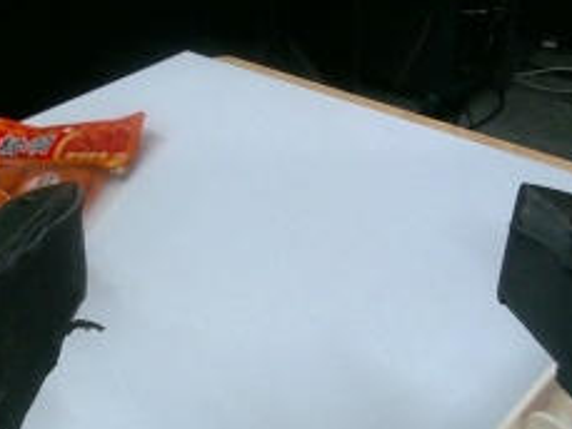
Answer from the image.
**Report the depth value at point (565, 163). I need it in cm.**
Its depth is about 47.7 cm.

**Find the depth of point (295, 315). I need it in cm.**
35.2 cm from the camera.

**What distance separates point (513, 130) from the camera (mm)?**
1719 mm from the camera.

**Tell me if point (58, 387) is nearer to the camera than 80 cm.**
yep

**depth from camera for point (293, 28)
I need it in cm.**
It's about 168.0 cm away.

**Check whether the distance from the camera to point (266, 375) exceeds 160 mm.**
yep

